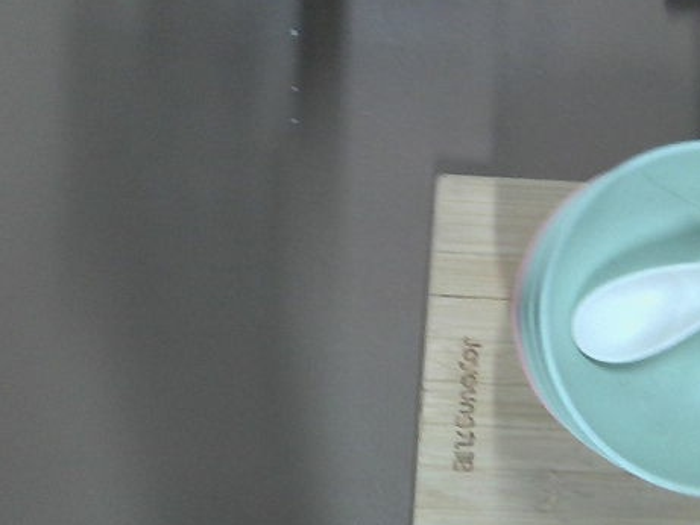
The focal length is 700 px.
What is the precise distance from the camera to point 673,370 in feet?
0.985

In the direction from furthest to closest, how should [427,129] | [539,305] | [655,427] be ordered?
[427,129] → [655,427] → [539,305]

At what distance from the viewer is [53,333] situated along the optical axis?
0.388 m

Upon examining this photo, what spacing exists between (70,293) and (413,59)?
0.728ft

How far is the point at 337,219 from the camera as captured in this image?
379 mm

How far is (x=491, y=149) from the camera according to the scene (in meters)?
0.374

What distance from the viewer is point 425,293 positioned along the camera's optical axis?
0.377 meters

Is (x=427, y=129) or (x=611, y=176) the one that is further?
(x=427, y=129)

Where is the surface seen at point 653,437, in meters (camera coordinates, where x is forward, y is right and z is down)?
(0.279, 0.124, 0.072)

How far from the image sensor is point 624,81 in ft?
1.214

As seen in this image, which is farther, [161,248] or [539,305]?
[161,248]

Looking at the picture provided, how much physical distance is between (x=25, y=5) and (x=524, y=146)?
276 millimetres

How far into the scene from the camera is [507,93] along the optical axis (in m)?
0.373

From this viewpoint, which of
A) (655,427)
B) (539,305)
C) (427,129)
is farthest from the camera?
(427,129)

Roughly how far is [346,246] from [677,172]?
0.171m

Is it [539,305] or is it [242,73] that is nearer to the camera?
[539,305]

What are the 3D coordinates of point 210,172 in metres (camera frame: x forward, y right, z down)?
(0.382, -0.074, -0.048)

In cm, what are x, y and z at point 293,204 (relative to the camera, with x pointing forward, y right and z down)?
(38.0, -3.0, -3.1)

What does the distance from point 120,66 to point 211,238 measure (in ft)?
0.339

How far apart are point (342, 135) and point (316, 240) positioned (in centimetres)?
5.8

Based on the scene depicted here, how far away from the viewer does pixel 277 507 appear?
0.385 metres

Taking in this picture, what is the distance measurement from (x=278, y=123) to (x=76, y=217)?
118 millimetres

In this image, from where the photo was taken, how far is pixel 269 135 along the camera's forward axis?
1.246 ft
